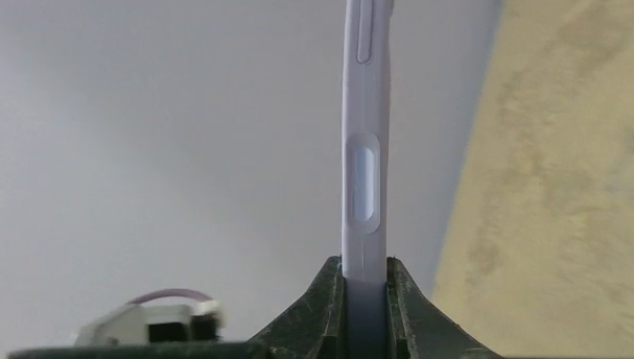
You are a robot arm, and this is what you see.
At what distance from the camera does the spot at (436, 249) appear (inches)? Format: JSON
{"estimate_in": 30.4}

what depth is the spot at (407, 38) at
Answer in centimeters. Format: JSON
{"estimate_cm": 72.7}

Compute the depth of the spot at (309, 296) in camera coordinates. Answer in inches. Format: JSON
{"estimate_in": 4.4}

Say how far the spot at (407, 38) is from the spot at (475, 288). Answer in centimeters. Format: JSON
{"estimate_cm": 40.6}

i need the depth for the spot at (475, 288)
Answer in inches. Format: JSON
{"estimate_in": 22.1}

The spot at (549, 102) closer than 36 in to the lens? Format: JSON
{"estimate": true}

